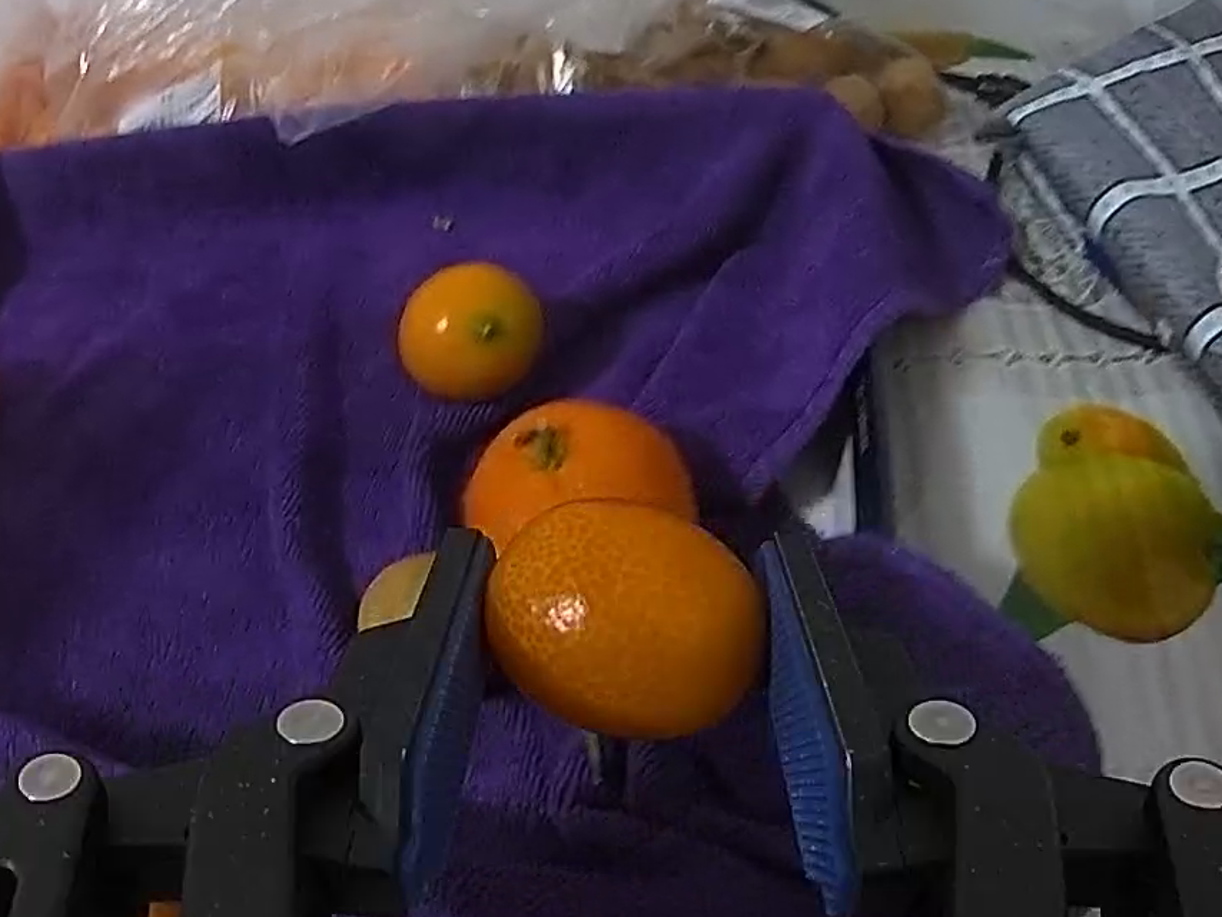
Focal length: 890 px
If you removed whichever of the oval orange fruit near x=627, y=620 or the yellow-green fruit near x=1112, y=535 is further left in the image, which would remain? the yellow-green fruit
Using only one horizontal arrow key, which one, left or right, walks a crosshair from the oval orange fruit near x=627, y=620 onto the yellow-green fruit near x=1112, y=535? right
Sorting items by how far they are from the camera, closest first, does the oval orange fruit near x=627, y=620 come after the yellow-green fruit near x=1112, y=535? no
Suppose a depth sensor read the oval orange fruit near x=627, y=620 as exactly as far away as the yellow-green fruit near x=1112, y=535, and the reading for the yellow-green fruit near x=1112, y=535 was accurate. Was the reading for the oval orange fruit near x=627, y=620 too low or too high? too high
